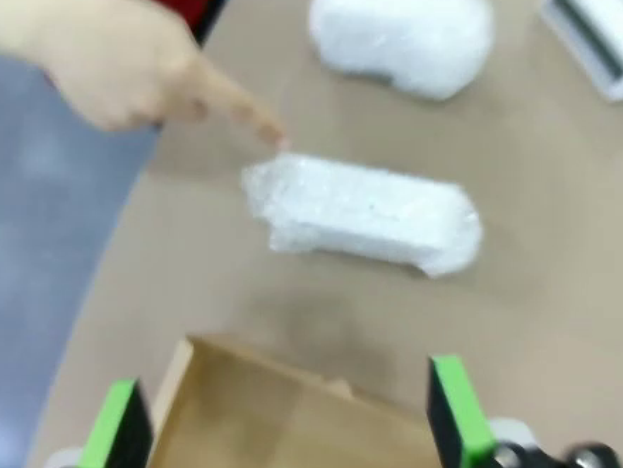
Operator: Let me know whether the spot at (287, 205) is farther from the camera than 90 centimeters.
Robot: no
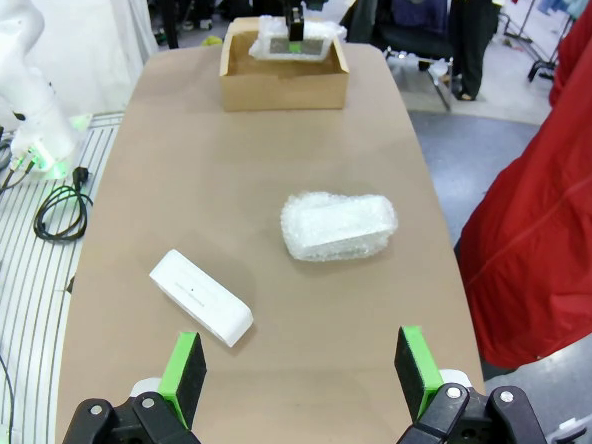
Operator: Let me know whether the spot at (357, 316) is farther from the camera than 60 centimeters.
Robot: no
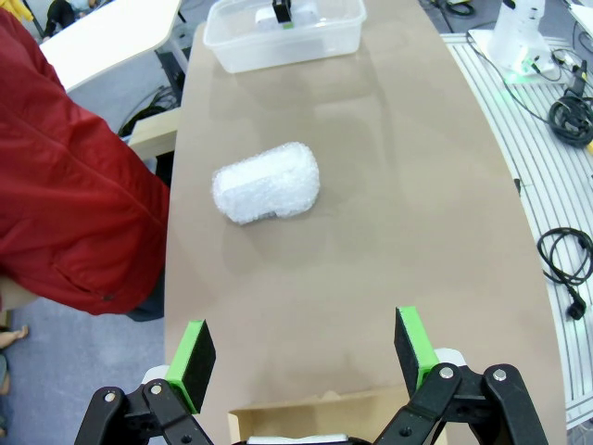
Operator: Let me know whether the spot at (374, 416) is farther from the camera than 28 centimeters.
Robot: yes
